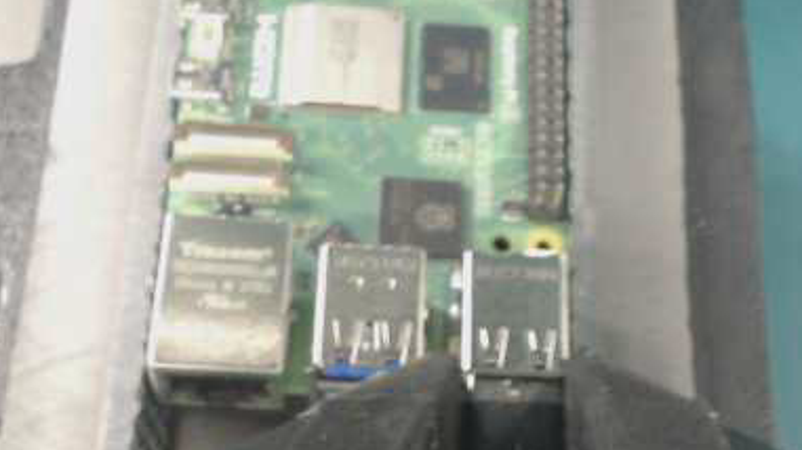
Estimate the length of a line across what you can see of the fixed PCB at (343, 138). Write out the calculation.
Physical size ≈ 5.5 cm
Opposite edges: (176, 135), (565, 143)
Apparent size = √((565 - 176)² + (143 - 135)²) = 389 px
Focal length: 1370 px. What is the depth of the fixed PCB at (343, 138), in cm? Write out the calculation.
Distance = focal length · physical size / apparent size = 1370 · 5.5 / 389 = 19.4 cm
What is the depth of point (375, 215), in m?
0.188
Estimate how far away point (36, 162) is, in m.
0.197
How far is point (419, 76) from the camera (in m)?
0.202
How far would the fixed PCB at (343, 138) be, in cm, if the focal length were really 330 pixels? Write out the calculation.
Distance = focal length · physical size / apparent size = 330 · 5.5 / 389 = 4.7 cm
